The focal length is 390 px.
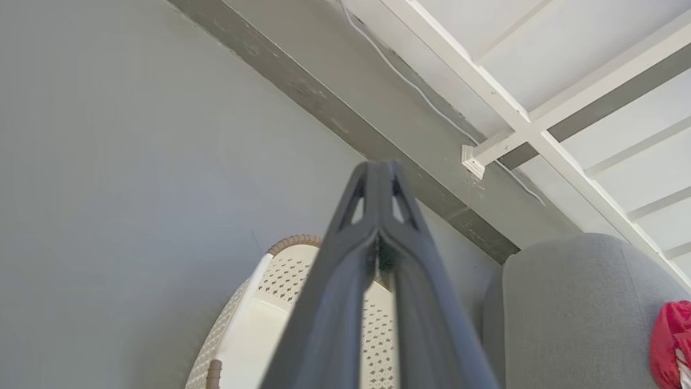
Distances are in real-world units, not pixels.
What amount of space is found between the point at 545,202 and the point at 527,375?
678 millimetres

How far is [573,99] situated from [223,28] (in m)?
0.703

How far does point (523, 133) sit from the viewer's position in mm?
838

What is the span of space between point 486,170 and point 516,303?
400 mm

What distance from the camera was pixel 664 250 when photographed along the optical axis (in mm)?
1031

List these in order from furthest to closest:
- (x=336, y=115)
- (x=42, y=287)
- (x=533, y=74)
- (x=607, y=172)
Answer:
(x=533, y=74) → (x=607, y=172) → (x=336, y=115) → (x=42, y=287)

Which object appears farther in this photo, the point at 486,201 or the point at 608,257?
the point at 486,201

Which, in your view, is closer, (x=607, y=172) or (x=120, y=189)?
(x=120, y=189)

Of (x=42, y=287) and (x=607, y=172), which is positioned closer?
(x=42, y=287)

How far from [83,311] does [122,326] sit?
42 mm

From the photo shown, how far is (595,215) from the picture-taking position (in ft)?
3.898

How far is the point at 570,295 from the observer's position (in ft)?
2.010

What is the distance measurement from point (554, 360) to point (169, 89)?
70.6 centimetres

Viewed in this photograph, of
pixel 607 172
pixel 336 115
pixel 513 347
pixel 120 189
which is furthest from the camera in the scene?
pixel 607 172

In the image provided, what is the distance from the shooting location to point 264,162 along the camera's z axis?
654 millimetres

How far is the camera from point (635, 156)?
2.712 ft

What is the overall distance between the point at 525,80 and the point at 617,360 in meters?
0.748

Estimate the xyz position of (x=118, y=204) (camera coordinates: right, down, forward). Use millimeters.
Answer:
(-277, 11, 489)

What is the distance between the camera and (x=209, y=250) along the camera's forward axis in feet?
1.759

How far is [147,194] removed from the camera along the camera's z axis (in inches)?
20.28

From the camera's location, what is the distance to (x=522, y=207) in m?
1.021

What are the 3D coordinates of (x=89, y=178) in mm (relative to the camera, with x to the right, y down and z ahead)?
(-310, -21, 479)

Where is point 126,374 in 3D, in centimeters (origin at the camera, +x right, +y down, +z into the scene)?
(-22.6, 18.6, 42.7)
